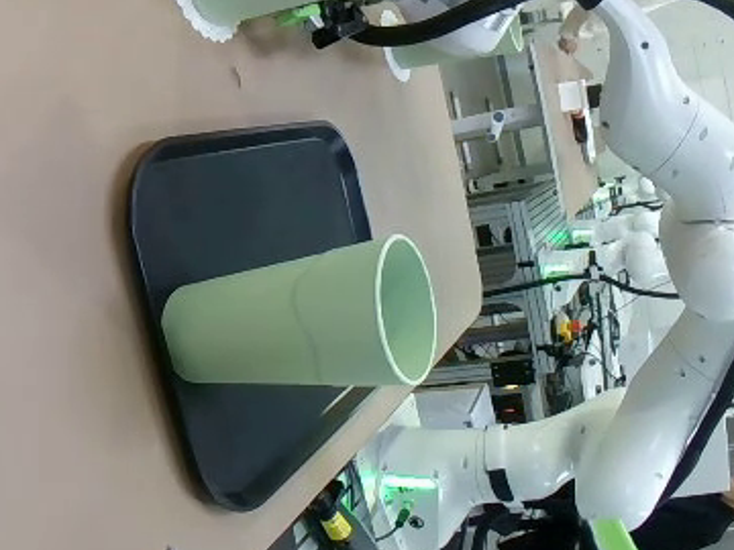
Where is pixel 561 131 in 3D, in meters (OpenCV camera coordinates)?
(0.594, -0.441, 2.182)

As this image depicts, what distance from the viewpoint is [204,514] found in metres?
0.477

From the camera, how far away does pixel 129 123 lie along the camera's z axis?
454 millimetres

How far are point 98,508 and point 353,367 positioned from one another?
16.7 cm

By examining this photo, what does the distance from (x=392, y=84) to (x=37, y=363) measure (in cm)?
69.3

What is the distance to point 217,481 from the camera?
49.0cm

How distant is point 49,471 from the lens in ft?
1.172

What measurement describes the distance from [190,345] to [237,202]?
151 mm

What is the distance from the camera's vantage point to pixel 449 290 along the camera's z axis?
1053 mm

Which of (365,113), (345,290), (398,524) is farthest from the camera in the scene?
(398,524)

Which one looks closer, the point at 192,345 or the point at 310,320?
the point at 310,320

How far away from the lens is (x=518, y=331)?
2.249 meters

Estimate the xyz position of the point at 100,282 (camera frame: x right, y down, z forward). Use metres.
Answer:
(-0.156, 0.004, 0.415)

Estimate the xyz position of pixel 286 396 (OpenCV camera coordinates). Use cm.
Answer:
(-6.6, 9.8, 59.4)

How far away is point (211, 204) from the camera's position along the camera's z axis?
525mm

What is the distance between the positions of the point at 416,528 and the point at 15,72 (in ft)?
2.777

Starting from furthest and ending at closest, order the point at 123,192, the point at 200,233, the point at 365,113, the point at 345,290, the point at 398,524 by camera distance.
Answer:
the point at 398,524
the point at 365,113
the point at 200,233
the point at 123,192
the point at 345,290

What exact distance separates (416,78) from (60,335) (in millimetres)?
775

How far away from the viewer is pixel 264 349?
0.422 meters

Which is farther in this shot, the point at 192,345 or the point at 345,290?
the point at 192,345

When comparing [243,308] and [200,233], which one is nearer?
[243,308]

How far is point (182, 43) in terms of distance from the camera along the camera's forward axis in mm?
518

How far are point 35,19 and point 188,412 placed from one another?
263mm
